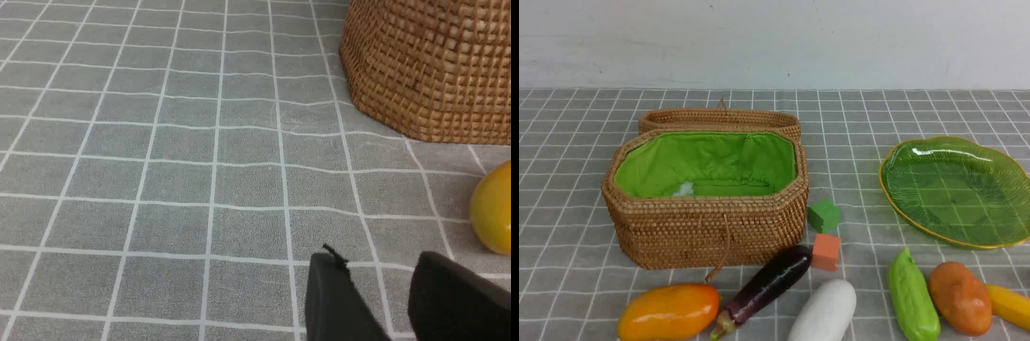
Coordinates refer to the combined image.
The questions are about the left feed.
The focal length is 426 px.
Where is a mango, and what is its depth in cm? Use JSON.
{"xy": [494, 210], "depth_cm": 23.1}
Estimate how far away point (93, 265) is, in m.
0.243
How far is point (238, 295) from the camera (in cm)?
23.2
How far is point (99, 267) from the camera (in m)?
0.242
